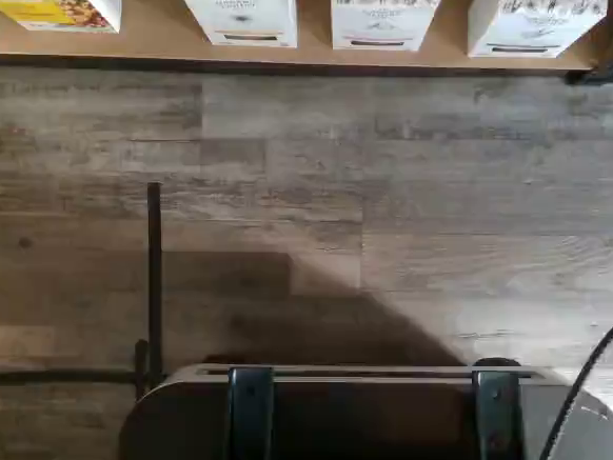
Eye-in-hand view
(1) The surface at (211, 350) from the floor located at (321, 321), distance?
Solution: The distance is about 174 mm.
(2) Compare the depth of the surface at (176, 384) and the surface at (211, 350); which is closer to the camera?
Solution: The surface at (176, 384).
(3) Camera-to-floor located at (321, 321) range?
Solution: That's 957 mm.
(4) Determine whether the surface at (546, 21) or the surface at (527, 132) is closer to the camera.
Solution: The surface at (546, 21), I think.
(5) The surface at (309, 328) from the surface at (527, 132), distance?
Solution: That's roughly 441 mm.
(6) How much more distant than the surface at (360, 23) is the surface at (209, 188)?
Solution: Something like 201 mm.
